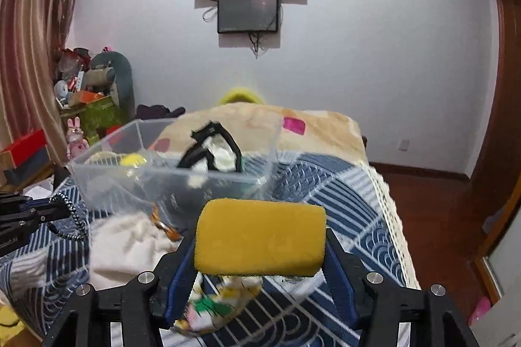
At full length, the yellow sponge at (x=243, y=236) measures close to 5.9 cm.
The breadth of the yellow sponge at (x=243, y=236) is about 3.5 cm.
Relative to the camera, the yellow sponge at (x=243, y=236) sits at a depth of 10.1 cm.
